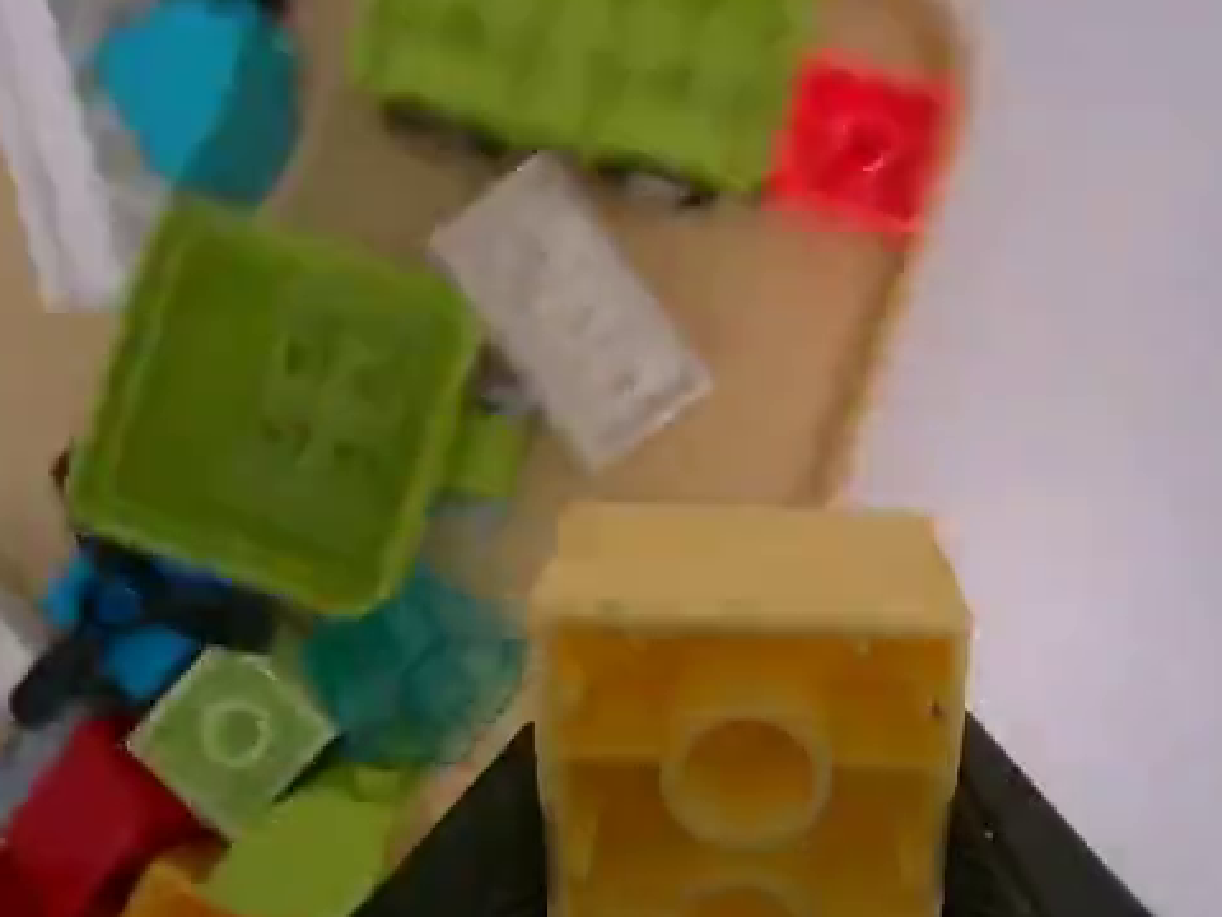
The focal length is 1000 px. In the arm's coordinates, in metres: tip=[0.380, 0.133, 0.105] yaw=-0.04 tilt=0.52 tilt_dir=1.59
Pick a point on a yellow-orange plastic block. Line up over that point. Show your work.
Yellow-orange plastic block: at (747, 742)
Going straight down, the gripper lands at: (747, 765)
Error right in the picture ≈ 0.001 m
Error up in the picture ≈ 0.007 m
Picture right, in the arm's axes = (cos(yaw), sin(yaw)) = (cos(-0.04), sin(-0.04)) = (0.999, -0.040)
Picture up, in the arm's axes = (-sin(yaw), cos(yaw)) = (0.040, 0.999)
Move = error right × picture right + error up × picture up = 0.001 × (0.999, -0.040) + 0.007 × (0.040, 0.999) = (0.001, 0.007) m
Target = tip + move = (0.380, 0.133) + (0.001, 0.007) = (0.381, 0.140) m
Length of the move = √(0.001² + 0.007²) = 0.007 m
Lined up to begin with (within 0.02 m)? 0.007 < 0.02, so yes
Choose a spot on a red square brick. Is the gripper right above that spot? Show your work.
Red square brick: at (864, 146)
Going straight down, the gripper lands at: (747, 765)
Error right in the picture ≈ 0.021 m
Error up in the picture ≈ 0.096 m
Picture right, in the arm's axes = (cos(yaw), sin(yaw)) = (cos(-0.04), sin(-0.04)) = (0.999, -0.040)
Picture up, in the arm's axes = (-sin(yaw), cos(yaw)) = (0.040, 0.999)
Move = error right × picture right + error up × picture up = 0.021 × (0.999, -0.040) + 0.096 × (0.040, 0.999) = (0.025, 0.095) m
Target = tip + move = (0.380, 0.133) + (0.025, 0.095) = (0.405, 0.228) m
Length of the move = √(0.025² + 0.095²) = 0.098 m
Lined up (within 0.02 m)? 0.098 ≥ 0.02, so no
